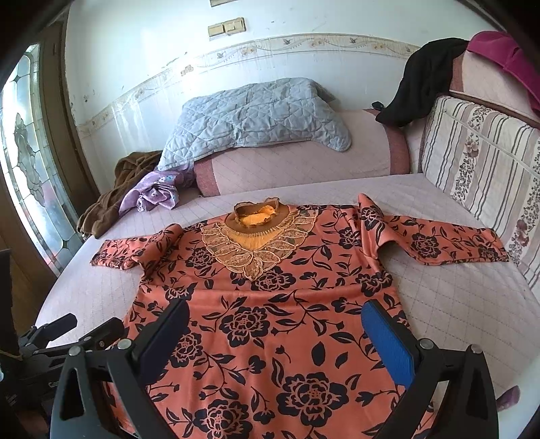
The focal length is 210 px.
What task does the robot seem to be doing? It seems to be spreading out or folding a floral garment on a bed.
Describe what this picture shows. An orange garment with a dark floral pattern and a lace-like neckline lies on a pale quilted bed or sofa, with black gripper parts in front and cushions and cloths behind.
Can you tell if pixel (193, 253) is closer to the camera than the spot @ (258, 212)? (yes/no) Yes.
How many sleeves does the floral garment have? The garment has two sleeves.
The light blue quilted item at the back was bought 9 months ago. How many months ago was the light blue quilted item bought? It was bought 9 months ago.
